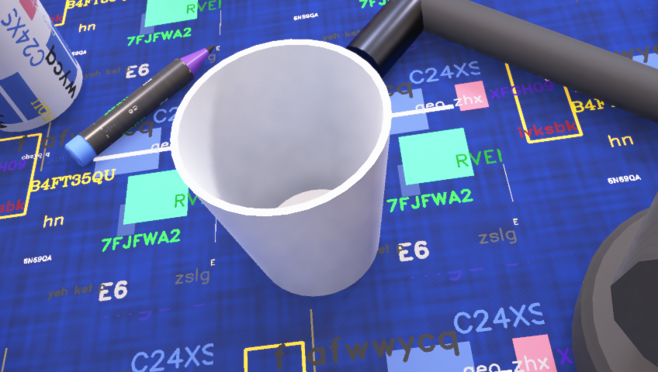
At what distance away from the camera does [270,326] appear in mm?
337

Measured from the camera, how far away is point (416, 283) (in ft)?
1.111

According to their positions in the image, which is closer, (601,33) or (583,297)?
(583,297)

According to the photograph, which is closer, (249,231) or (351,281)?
(249,231)

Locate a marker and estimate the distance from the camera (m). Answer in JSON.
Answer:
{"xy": [135, 107], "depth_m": 0.410}

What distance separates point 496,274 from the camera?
335 mm

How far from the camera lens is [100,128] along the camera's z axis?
403 mm

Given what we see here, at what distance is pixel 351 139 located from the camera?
1.090ft

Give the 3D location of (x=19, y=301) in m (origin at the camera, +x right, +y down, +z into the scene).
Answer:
(-0.157, 0.058, 0.365)

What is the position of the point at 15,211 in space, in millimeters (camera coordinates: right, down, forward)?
(-173, 14, 398)

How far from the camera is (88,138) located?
15.75 inches

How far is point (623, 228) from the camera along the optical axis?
302 mm

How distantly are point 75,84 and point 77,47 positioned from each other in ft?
0.156

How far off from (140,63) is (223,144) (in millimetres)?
158

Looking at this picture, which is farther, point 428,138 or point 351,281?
point 428,138

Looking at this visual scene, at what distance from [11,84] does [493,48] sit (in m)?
0.264

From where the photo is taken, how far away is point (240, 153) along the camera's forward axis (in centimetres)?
33.3

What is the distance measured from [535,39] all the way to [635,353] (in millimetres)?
177
